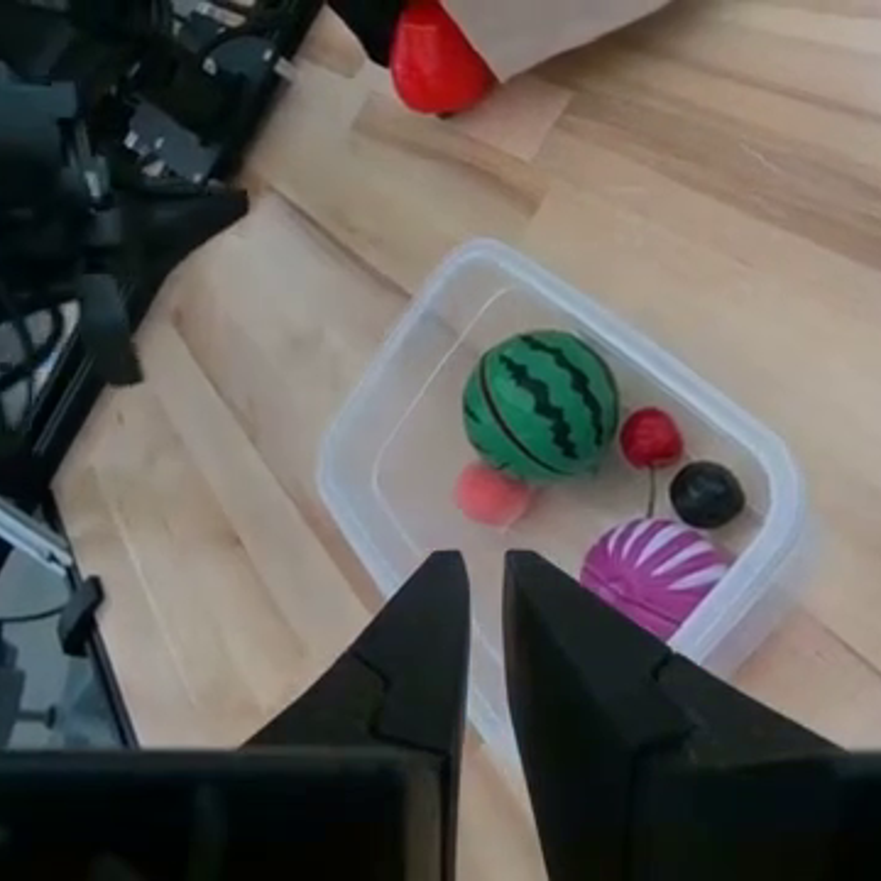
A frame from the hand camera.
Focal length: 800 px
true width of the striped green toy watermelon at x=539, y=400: 5.8 cm
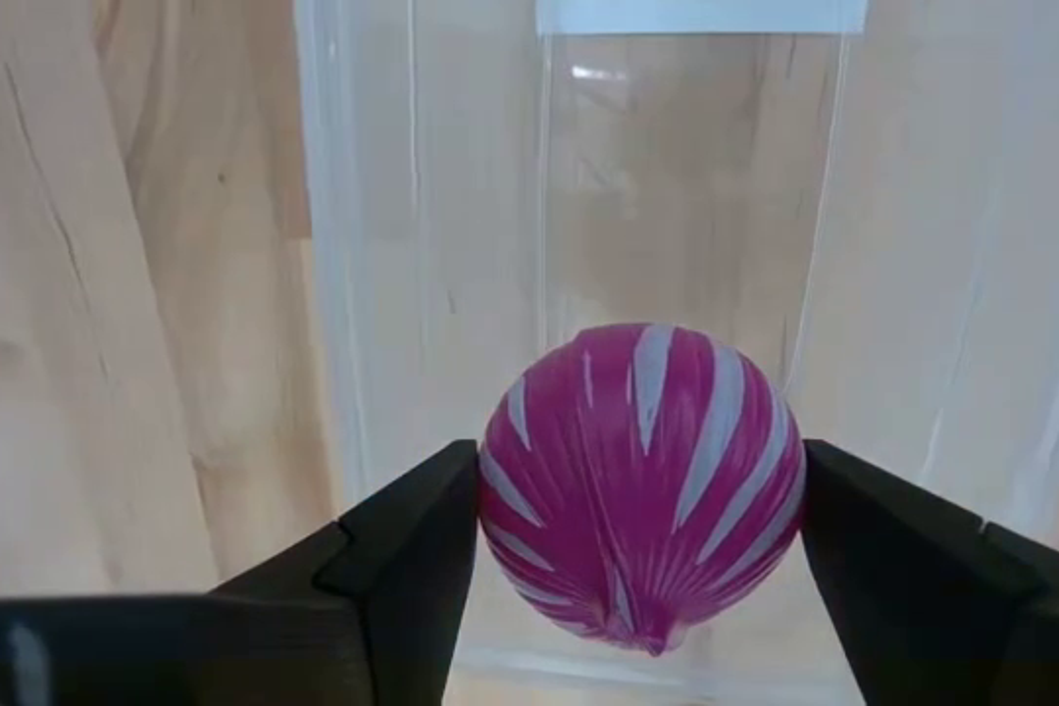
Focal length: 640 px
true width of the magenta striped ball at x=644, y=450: 4.8 cm
